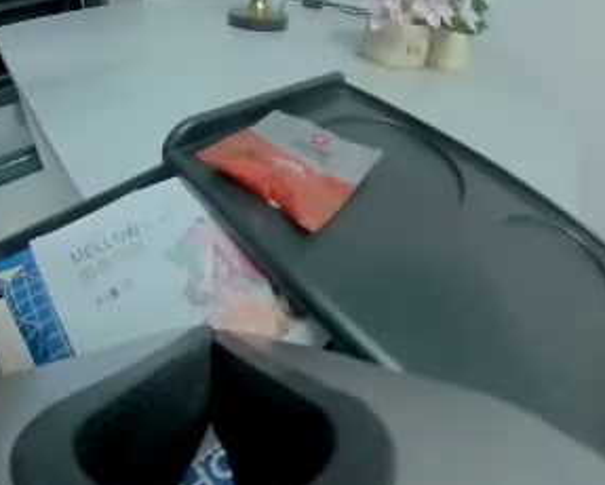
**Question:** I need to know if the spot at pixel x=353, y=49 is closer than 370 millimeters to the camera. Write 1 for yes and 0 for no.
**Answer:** 0

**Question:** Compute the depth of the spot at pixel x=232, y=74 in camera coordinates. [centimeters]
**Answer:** 35.8 centimeters

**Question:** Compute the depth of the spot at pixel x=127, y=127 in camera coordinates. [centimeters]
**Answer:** 24.4 centimeters

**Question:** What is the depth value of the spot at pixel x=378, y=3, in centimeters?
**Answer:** 40.7 centimeters

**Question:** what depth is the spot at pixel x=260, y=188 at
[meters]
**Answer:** 0.125 meters

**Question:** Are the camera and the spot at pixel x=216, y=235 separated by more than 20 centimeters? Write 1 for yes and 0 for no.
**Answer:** 0

